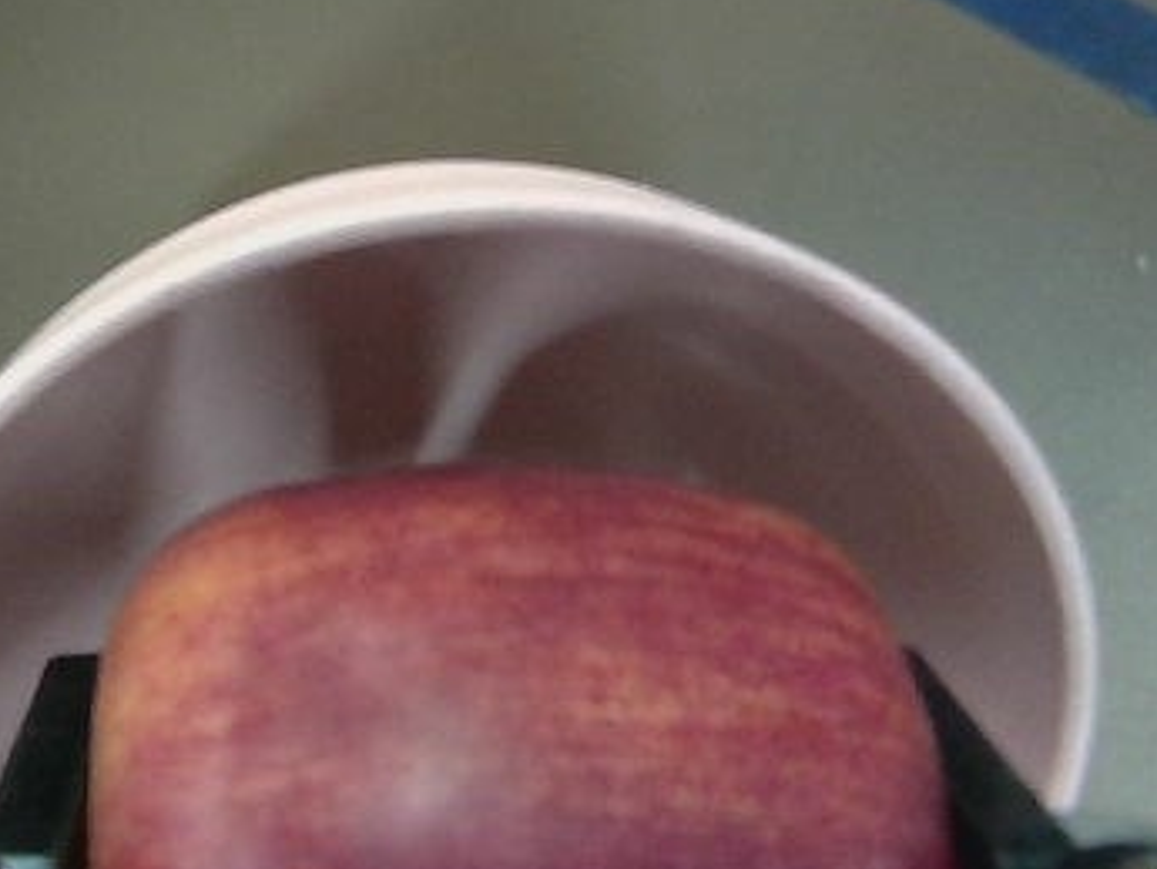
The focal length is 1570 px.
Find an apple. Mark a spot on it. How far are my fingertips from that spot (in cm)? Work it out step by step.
Where the fingertips would meet: pixel (478, 731), depth ≈ 15.9 cm
Apple: pixel (521, 833), depth ≈ 11.7 cm
Ahead = object depth − fingertip depth = 11.7 − 15.9 = -4.2 cm
Right of the fingertips ≈ 0.0 cm
Down from the fingertips ≈ -0.3 cm
Straight-line distance = √(ahead² + right² + down²) = √((-4.2)² + 0.0² + (-0.3)²) = 4.2 cm
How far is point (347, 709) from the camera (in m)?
0.121
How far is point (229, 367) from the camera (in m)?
0.187
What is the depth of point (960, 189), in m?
0.184
